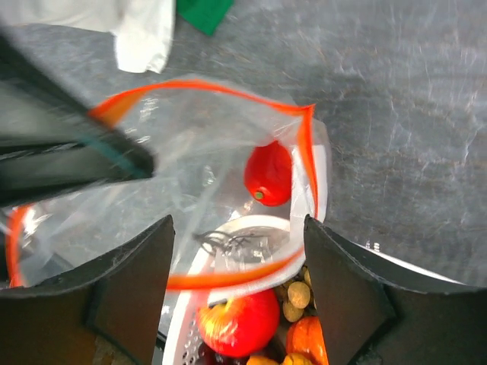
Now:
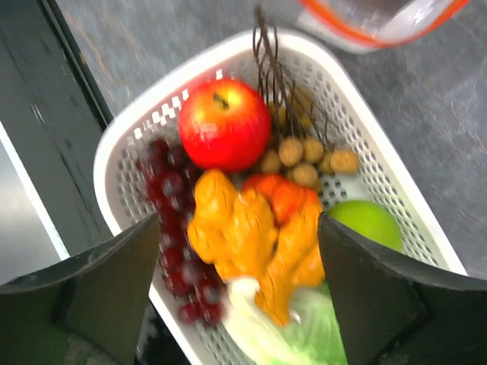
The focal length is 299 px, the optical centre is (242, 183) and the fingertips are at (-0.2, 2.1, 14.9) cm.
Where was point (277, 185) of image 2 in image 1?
[306, 332]
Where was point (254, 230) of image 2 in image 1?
out of view
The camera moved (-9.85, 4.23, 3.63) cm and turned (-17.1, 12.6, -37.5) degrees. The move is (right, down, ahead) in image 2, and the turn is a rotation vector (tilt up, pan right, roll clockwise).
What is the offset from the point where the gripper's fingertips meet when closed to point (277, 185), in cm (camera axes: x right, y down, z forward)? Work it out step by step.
In image 1: (306, 332)
Lens distortion: small
With the camera's turn undone = (306, 332) rotated by (17.1, -12.6, 37.5) degrees = (173, 226)
Shift in x = 173 - 277 = -104 px
Pixels from centre = 173 - 242 = -69 px
Depth = (focal length · move right - pixels from centre · move ahead) / shift = (299 · (-9.85) - (-69) · 3.63) / (-104) = (-2945.15 - (-250.47)) / (-104) = -2694.68 / (-104) = 25.9 cm
Right of the camera = (x - centre x) · depth / focal length = (277 - 242) · 25.9 / 299 = 3.0 cm
Down from the camera = (y - centre y) · depth / focal length = (185 - 183) · 25.9 / 299 = 0.2 cm
From the fingertips = (right, down, depth) - fingertips = (3.0, 0.2, 25.9) - (-0.2, 2.1, 14.9) = (3.2, -1.9, 11.0) cm
If I closed now, would that point be between the fingertips? no
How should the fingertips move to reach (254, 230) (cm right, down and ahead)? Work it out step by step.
In image 1: out of view, so can't triangulate
Depth ≈ 23.2 cm
Right of the camera = (x - centre x) · depth / focal length = (254 - 242) · 23.2 / 299 = 0.9 cm
Down from the camera = (y - centre y) · depth / focal length = (230 - 183) · 23.2 / 299 = 3.6 cm
From the fingertips = (right, down, depth) - fingertips = (0.9, 3.6, 23.2) - (-0.2, 2.1, 14.9) = (1.1, 1.5, 8.3) cm
If I closed now, would that point be between the fingertips? no
